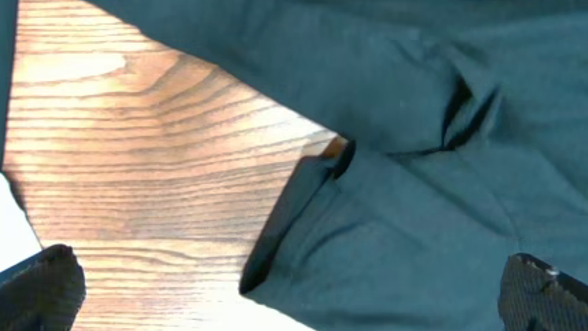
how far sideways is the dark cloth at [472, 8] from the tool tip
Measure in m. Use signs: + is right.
0.113
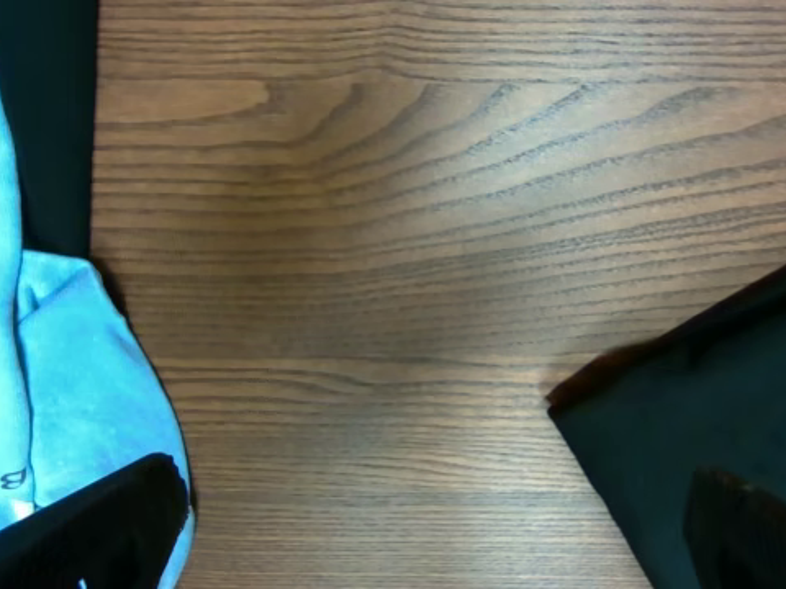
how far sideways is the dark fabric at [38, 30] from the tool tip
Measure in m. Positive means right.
-0.151
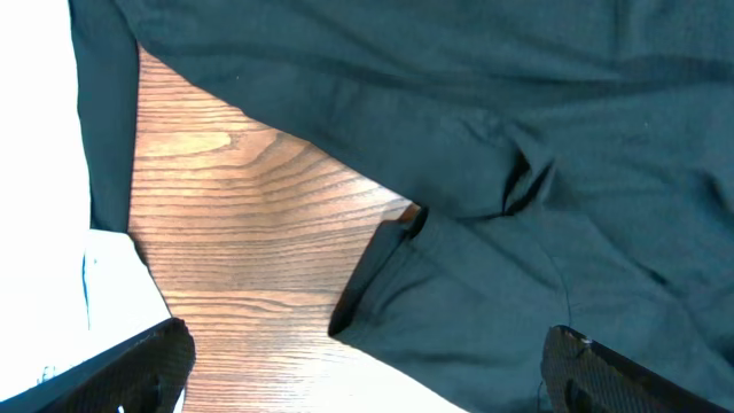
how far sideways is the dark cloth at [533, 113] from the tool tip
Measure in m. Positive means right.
0.120
